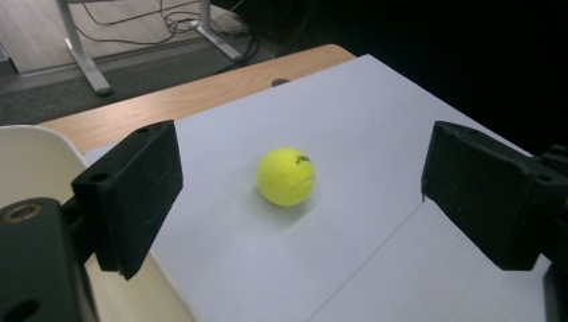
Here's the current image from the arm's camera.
Looking at the ball, how wide is it?
a. 0.043 meters
b. 0.096 meters
c. 0.028 meters
d. 0.064 meters
Answer: d
From this vantage point, how far off is the ball?
a. 0.107 meters
b. 0.505 meters
c. 0.301 meters
d. 0.179 meters
Answer: c
